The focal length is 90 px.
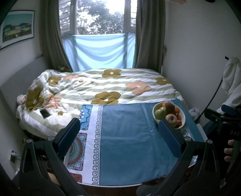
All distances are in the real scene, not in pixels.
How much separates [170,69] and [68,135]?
5.062 ft

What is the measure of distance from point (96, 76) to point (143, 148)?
3.581ft

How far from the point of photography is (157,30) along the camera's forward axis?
1.20m

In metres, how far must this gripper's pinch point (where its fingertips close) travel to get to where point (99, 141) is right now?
0.29

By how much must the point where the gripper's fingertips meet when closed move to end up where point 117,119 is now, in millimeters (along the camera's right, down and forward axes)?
(-13, 102, 322)

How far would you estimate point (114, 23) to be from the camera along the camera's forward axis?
4.195ft

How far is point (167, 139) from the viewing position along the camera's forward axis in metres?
0.08

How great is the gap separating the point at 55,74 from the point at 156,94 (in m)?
1.46

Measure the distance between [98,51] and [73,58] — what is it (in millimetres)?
492

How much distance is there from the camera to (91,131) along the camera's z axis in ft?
1.27

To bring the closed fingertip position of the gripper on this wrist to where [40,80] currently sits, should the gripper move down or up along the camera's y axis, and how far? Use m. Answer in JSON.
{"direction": "up", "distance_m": 0.161}

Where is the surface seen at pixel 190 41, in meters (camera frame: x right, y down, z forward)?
(0.864, -0.627, 0.756)

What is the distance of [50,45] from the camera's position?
113.9 cm

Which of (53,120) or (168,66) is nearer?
(53,120)

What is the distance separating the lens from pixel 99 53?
5.012ft

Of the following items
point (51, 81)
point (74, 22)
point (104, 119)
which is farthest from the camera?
point (74, 22)

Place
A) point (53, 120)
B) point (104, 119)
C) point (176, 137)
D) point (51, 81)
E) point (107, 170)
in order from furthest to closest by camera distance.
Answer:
point (51, 81) > point (53, 120) > point (104, 119) > point (107, 170) > point (176, 137)

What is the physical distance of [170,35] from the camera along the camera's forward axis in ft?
3.64

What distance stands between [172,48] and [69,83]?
1553mm

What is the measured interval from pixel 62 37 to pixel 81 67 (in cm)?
72.7

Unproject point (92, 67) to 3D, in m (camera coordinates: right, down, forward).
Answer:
(-0.504, -0.454, 1.639)

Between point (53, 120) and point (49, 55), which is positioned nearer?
point (53, 120)

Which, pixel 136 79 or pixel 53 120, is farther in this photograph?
pixel 136 79

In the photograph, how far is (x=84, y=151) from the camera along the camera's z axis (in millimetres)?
299

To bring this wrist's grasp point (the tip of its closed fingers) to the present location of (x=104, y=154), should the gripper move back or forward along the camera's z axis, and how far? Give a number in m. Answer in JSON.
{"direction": "forward", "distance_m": 0.169}

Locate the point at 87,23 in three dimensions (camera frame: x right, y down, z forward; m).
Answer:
(-0.561, -1.178, 1.192)

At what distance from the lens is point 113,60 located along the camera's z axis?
5.327ft
